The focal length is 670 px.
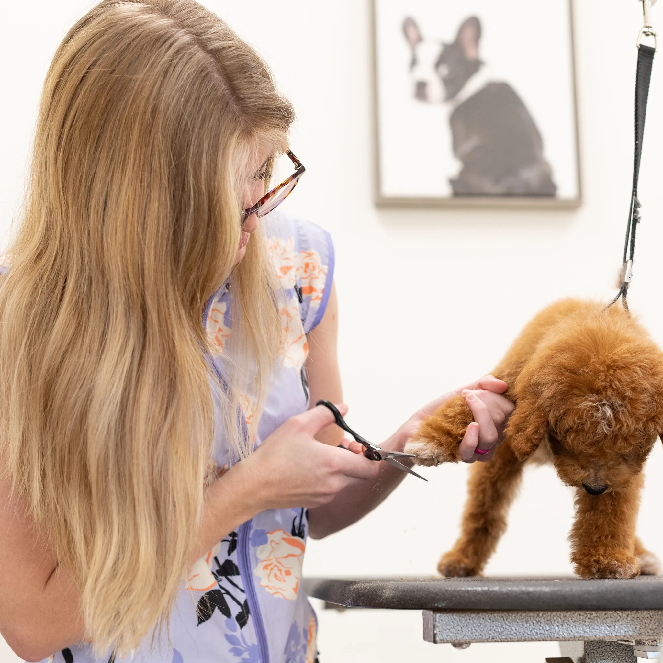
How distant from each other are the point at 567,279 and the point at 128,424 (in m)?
1.23

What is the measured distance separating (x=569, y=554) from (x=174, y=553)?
0.46 meters

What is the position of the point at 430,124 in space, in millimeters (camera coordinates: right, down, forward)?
(223, -467, 1505)

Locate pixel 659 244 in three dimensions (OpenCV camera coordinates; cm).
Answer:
(81, -21, 165)

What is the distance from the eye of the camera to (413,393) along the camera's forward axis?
61.4 inches

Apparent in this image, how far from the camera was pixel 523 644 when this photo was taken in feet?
5.02

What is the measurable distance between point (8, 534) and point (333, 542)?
93 centimetres

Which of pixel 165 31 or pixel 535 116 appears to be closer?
pixel 165 31

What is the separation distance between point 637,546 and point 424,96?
103cm

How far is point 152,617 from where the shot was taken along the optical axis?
692 mm

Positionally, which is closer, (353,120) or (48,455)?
(48,455)

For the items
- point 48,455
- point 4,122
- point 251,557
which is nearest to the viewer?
point 48,455

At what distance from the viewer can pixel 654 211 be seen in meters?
1.64

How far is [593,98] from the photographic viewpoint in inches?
62.8

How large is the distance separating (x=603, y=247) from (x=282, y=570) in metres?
1.17

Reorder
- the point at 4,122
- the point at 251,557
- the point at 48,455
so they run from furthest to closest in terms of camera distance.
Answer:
1. the point at 4,122
2. the point at 251,557
3. the point at 48,455

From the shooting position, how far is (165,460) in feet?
2.36

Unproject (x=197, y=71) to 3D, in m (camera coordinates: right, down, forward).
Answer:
(-0.14, -0.27, 0.70)

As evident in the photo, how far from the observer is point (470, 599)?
55 cm

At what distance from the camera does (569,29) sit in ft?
5.05

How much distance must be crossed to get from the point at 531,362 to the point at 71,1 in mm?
1298

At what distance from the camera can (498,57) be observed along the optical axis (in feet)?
5.01

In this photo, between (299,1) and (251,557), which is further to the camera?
(299,1)
